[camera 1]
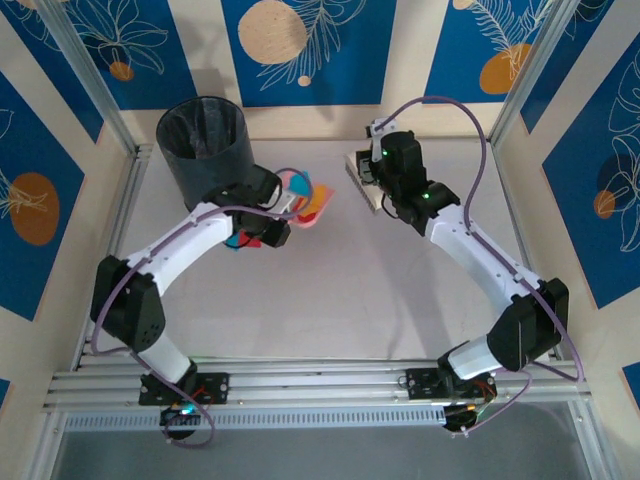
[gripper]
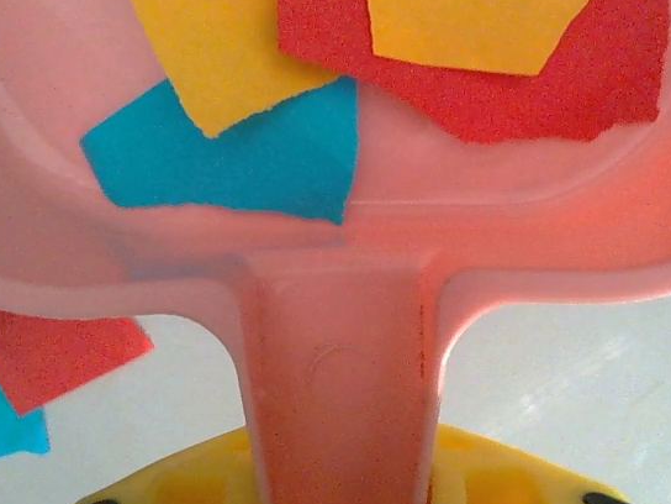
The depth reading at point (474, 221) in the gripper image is 3.0 inches.
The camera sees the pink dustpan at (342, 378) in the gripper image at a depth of 2.5 inches.
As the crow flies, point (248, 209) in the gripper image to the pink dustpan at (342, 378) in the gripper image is 1.3 inches.
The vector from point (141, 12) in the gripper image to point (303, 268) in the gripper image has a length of 1.8 inches.
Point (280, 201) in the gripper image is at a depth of 3.1 inches.
